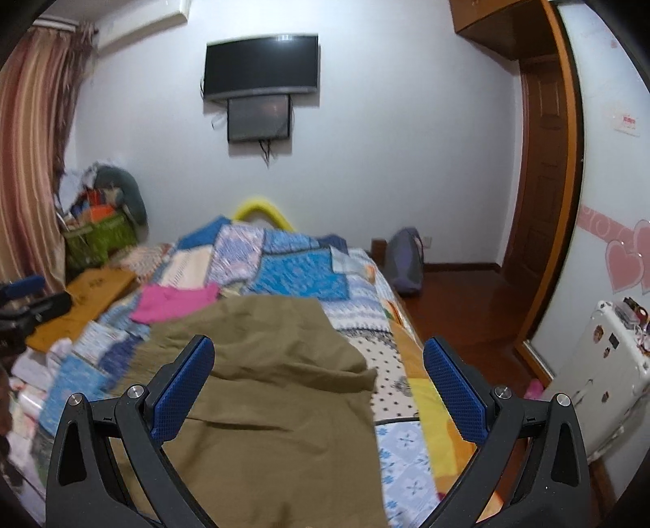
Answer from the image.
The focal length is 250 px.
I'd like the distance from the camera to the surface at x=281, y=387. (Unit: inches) 12.7 in or so.
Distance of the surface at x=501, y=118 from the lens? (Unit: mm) 1380 mm from the camera.
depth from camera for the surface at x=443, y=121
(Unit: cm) The depth is 141.6 cm.
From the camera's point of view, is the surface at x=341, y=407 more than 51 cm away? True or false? False.
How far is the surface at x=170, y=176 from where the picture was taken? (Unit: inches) About 57.9 in.
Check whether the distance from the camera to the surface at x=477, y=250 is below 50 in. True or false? False.
